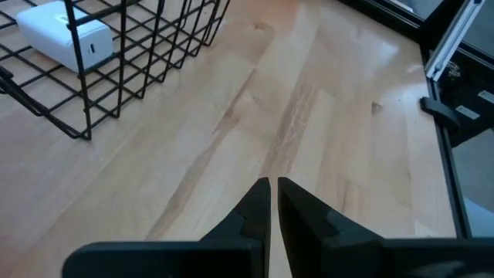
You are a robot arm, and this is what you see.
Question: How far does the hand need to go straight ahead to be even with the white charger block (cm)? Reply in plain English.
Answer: Around 9.3cm forward.

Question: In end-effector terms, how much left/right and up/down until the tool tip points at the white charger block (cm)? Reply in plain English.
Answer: Move 15.4cm to the left and 7.6cm up.

